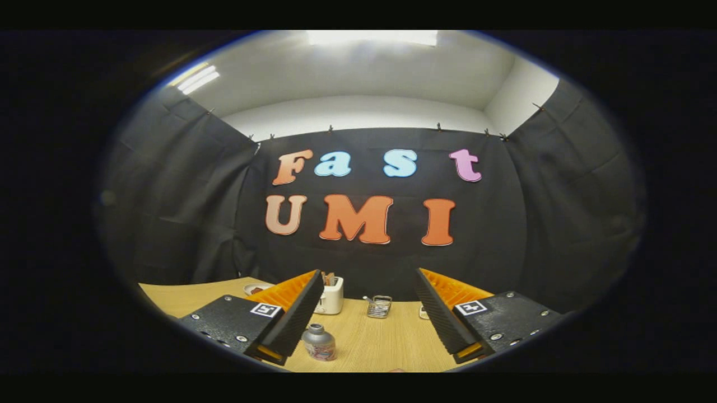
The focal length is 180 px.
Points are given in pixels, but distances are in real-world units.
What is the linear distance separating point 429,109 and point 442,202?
151.4 cm

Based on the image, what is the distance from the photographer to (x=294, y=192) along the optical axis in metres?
1.08

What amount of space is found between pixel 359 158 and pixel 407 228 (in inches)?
21.69

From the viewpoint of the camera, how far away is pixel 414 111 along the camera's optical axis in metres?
1.70

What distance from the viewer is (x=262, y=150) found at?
4.018 ft

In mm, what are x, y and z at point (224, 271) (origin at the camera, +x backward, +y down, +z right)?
(-865, 467, -901)

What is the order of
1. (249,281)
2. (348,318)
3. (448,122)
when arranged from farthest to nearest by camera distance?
(448,122) > (249,281) > (348,318)

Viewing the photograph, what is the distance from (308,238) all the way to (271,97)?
2.15 m

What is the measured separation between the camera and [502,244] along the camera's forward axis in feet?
2.66

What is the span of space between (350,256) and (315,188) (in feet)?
1.64

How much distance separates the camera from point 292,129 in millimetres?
1661

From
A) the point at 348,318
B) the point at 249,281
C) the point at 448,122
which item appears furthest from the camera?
the point at 448,122

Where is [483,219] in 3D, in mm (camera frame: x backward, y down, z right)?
(-869, 69, 669)

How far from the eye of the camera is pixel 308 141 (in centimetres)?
116.8

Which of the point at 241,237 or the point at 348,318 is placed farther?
the point at 241,237

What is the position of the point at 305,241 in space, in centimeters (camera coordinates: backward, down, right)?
(-100.1, 21.4, -33.5)

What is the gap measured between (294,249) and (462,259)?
0.95 m

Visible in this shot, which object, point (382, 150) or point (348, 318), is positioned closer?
point (348, 318)

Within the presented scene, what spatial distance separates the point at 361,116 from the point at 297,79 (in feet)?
3.24

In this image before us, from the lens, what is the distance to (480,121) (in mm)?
1645

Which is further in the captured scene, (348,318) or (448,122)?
(448,122)

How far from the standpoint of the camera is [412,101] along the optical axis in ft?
5.73

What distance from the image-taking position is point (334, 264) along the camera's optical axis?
94.5cm
